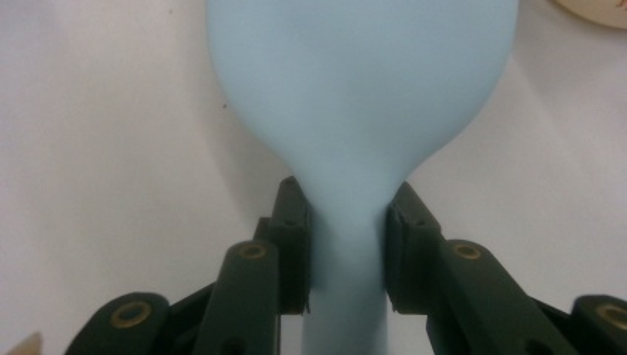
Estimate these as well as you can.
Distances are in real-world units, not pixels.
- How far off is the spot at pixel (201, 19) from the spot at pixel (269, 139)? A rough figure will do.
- Around 11 cm, point to point.
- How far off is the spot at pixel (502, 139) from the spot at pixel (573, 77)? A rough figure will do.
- Around 5 cm, point to point.
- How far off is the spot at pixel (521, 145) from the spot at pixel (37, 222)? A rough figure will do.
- Around 21 cm, point to point.
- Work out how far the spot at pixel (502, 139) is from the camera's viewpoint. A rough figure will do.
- About 14 cm.
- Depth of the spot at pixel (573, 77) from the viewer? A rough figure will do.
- The depth is 15 cm.
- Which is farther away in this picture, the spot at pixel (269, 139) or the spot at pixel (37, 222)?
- The spot at pixel (37, 222) sits farther back.
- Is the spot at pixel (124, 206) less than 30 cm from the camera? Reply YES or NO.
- YES
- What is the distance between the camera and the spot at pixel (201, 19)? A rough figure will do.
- Around 14 cm.
